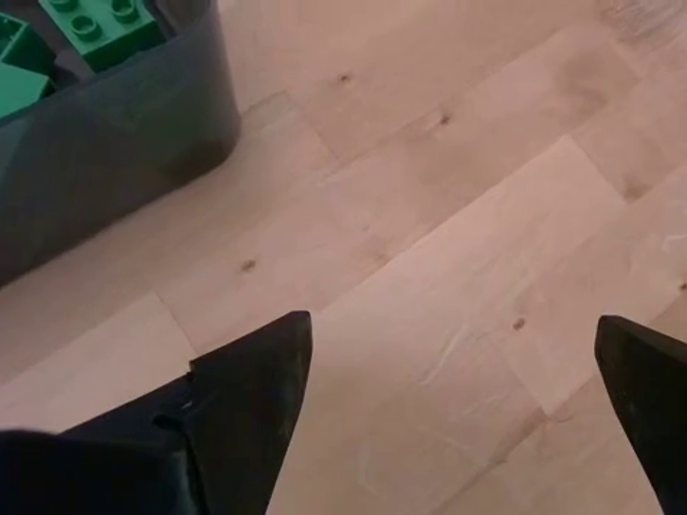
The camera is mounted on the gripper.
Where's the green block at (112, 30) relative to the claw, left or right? left
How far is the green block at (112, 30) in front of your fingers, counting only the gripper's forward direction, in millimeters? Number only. 106
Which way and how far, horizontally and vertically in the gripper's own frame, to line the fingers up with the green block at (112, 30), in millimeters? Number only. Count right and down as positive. -130, -80
